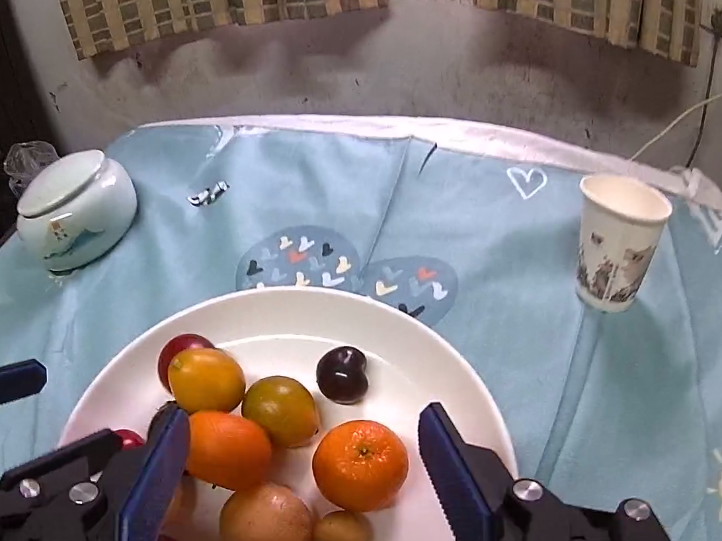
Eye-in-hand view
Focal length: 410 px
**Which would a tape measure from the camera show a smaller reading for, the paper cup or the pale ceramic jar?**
the paper cup

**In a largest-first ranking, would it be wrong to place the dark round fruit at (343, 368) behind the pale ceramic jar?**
no

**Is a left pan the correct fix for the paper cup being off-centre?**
no

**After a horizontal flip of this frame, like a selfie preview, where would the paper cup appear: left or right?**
left

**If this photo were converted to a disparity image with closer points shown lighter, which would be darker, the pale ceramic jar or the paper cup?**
the pale ceramic jar

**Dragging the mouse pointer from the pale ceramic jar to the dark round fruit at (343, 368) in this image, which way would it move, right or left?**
right

